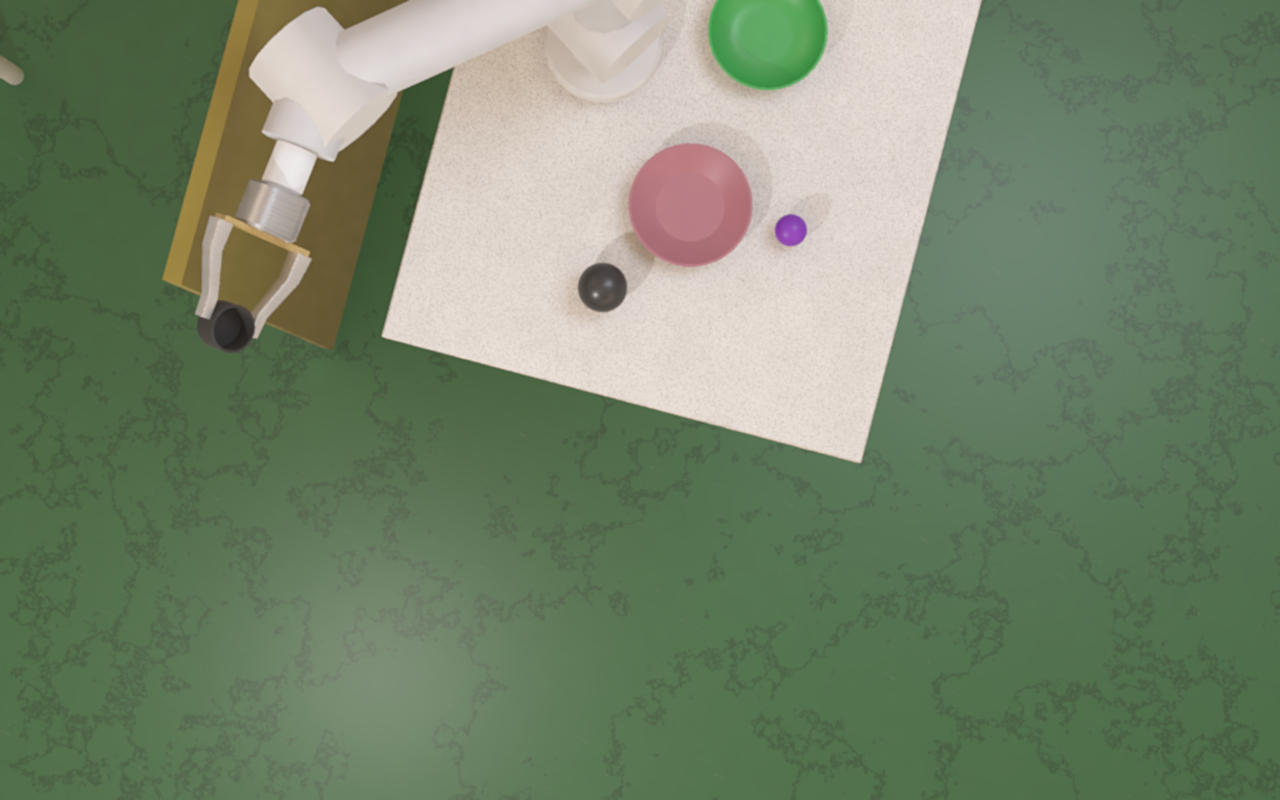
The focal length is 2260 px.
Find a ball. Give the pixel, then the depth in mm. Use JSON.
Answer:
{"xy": [602, 287], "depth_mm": 2522}

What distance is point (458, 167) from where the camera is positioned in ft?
8.480

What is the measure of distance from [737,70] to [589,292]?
0.309 meters

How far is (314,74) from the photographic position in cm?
224.2

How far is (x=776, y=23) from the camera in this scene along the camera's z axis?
2.586m

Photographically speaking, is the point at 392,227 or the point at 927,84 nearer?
the point at 927,84

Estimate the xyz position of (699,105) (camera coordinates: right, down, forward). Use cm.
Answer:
(6.8, -33.7, 258.7)

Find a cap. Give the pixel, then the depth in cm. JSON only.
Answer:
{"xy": [227, 327], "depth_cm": 229.0}

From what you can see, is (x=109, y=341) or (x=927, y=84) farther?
(x=109, y=341)

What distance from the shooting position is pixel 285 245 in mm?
2289

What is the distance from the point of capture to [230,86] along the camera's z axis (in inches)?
92.05

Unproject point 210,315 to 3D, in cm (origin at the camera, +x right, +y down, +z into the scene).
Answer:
(-42.8, -8.4, 225.5)

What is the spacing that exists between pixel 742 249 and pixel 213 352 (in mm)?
1183

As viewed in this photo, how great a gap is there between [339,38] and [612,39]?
29.0cm

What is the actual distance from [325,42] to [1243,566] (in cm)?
183.2

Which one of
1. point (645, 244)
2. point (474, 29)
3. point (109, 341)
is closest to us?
point (474, 29)

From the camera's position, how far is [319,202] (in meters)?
3.015

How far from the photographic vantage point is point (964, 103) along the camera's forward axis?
3485 millimetres

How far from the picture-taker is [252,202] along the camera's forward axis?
88.87 inches
